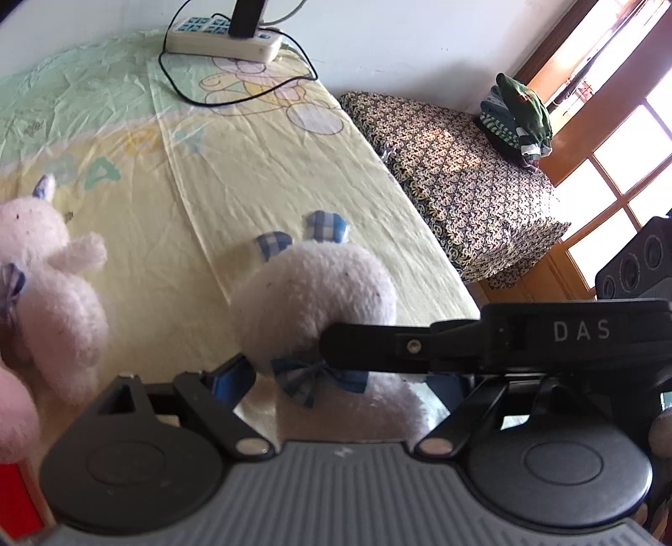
what depth is the white plush rabbit @ column 315, row 289 at
Tell me briefly. -> 11.2 centimetres, roughly.
Looking from the camera, how much further away is the power strip @ column 222, row 38 than the yellow bedsheet @ column 251, row 167? Tell me briefly. -> 4.6 centimetres.
I want the one farther from the camera, the spot at column 416, row 121 or the spot at column 451, row 300. Answer in a sentence. -> The farther one is the spot at column 416, row 121.
How far apart are the patterned bench @ column 454, row 177 and the yellow bedsheet @ column 251, row 167 in real space, point to point? Tell me briefly. -> About 49.5 centimetres apart.
Camera distance of the patterned bench @ column 454, row 177? Answer in a sentence. -> The patterned bench @ column 454, row 177 sits about 61.5 centimetres away.
Which is the more distant of the spot at column 396, row 479 and the spot at column 347, row 50? Answer in a sentence. -> The spot at column 347, row 50 sits farther back.
How far does the spot at column 347, row 50 sit from the power strip @ column 222, row 38? Answer in a sentence. -> It's about 37.5 centimetres.
